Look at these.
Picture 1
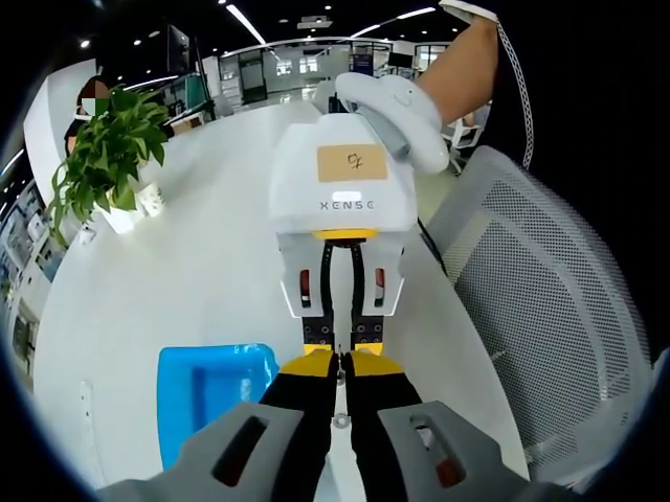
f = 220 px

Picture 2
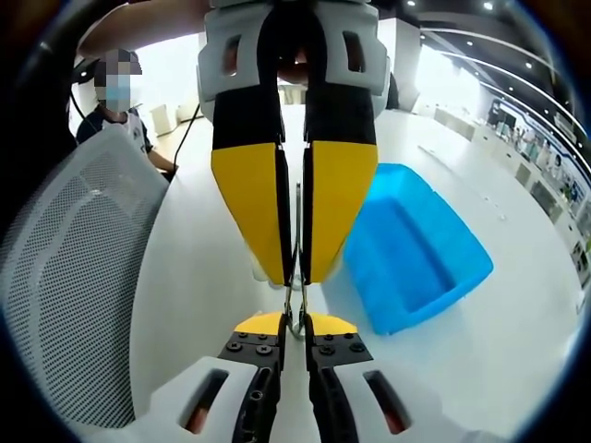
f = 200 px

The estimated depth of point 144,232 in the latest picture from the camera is 21.4 cm.
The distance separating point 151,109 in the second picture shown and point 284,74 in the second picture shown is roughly 422.3 cm.
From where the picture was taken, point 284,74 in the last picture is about 7.9 cm away.
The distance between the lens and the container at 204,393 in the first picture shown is 16.1 cm.
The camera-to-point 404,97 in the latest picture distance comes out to 185.1 cm.
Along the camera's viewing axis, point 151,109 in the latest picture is 243.8 cm out.
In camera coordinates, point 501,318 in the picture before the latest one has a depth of 20.8 cm.
